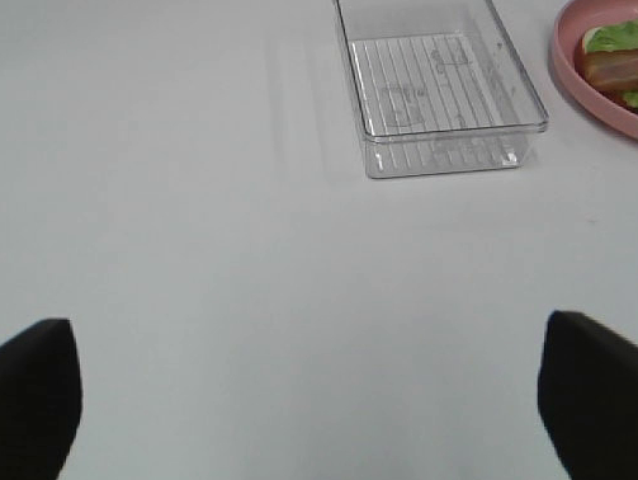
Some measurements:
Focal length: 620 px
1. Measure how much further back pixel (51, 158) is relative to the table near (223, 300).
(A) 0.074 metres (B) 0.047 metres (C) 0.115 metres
(A)
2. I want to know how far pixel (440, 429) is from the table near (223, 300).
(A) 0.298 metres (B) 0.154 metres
(B)
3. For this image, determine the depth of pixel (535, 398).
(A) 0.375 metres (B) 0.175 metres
(A)
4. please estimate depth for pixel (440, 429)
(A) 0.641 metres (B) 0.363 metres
(B)
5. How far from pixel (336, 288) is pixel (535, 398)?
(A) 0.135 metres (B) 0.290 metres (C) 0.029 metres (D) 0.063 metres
(A)
